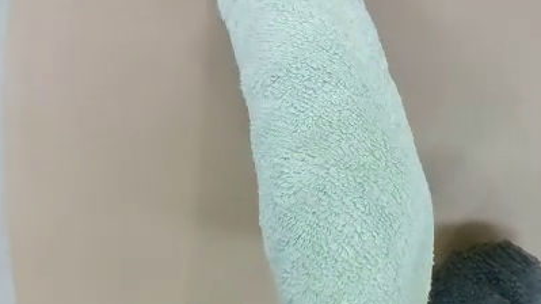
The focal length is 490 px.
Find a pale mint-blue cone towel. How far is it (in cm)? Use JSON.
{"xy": [343, 194], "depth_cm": 14.7}
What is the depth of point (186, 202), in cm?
30.3
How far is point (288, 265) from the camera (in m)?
0.142
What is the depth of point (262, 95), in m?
0.178
